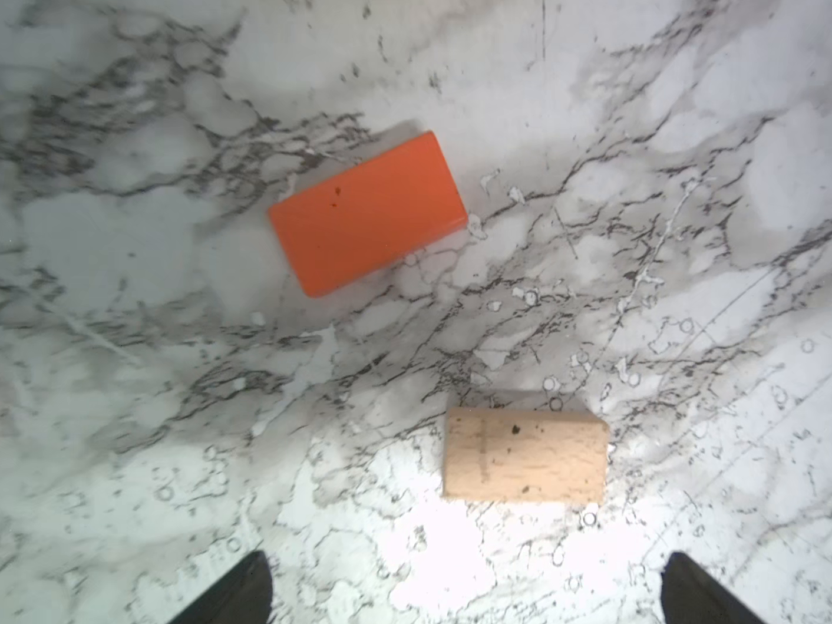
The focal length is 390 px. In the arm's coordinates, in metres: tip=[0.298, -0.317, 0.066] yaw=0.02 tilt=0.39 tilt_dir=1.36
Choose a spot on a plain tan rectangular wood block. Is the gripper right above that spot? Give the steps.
Plain tan rectangular wood block: pixel (515, 456)
Where the gripper would land: (447, 489)
Error right in the picture ≈ 0.024 m
Error up in the picture ≈ 0.011 m
Picture right, in the arm's axes = (cos(yaw), sin(yaw)) = (cos(0.02), sin(0.02)) = (1.000, 0.020)
Picture up, in the arm's axes = (-sin(yaw), cos(yaw)) = (-0.020, 1.000)
Move = error right × picture right + error up × picture up = 0.024 × (1.000, 0.020) + 0.011 × (-0.020, 1.000) = (0.024, 0.011) m
New position = tip + move = (0.298, -0.317) + (0.024, 0.011) = (0.322, -0.306) m
Distance to move = √(0.024² + 0.011²) = 0.026 m
Lined up (within 0.02 m)? 0.026 ≥ 0.02, so no
